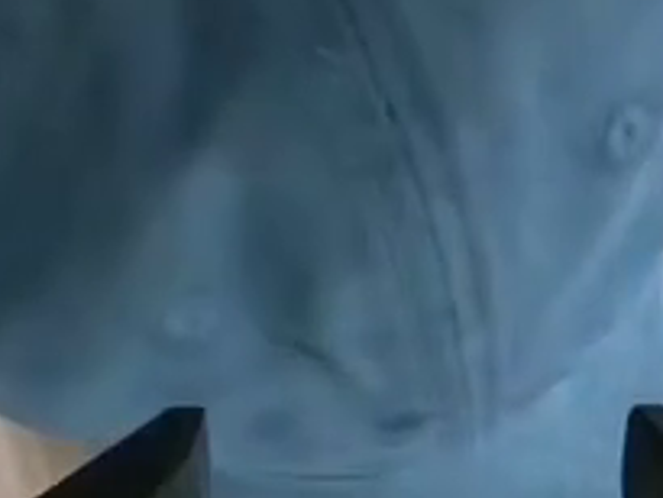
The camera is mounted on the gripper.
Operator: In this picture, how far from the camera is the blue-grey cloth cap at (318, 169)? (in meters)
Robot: 0.180 meters or so.
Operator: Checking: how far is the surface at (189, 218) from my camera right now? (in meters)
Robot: I'd say 0.182 meters.
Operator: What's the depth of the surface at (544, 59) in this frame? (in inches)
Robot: Around 7.1 inches.
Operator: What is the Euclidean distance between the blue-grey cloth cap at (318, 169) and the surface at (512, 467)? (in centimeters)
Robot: 9.8 centimeters or so.
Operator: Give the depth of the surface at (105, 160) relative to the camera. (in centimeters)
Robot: About 18.4 centimeters from the camera.
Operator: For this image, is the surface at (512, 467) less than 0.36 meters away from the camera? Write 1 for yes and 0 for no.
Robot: 1
